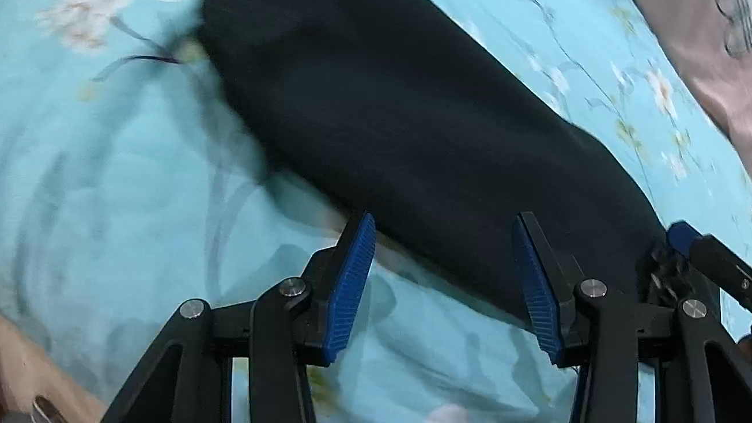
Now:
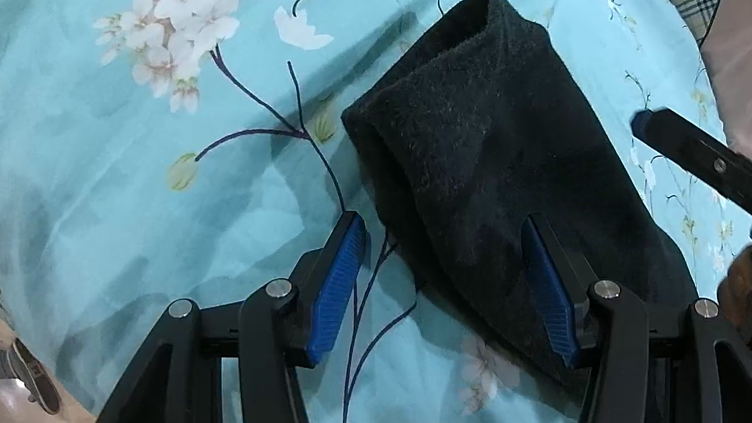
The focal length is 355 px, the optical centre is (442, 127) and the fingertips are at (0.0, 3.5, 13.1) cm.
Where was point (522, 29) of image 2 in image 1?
out of view
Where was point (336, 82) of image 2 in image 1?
[196, 19]
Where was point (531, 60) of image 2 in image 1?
out of view
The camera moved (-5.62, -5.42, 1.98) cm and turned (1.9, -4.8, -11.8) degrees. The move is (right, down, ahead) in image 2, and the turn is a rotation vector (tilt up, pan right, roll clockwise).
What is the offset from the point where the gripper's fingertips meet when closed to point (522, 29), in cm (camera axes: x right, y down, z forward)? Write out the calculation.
In image 1: out of view, so can't triangulate
Depth by eye ~ 15.0 cm
Right of the camera ~ 3.6 cm
Down from the camera ~ -4.3 cm
Offset = (right, down, depth) - fingertips = (3.6, -4.3, 15.0) - (0.0, 3.5, 13.1) = (3.6, -7.8, 1.9) cm
Between the fingers? no
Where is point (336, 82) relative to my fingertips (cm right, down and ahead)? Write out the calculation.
In image 1: (196, 19)
Lens distortion: too large to triangulate
Depth by eye ~ 13.5 cm
Right of the camera ~ -4.2 cm
Down from the camera ~ -1.8 cm
Offset = (right, down, depth) - fingertips = (-4.2, -1.8, 13.5) - (0.0, 3.5, 13.1) = (-4.2, -5.3, 0.4) cm
Between the fingers? no
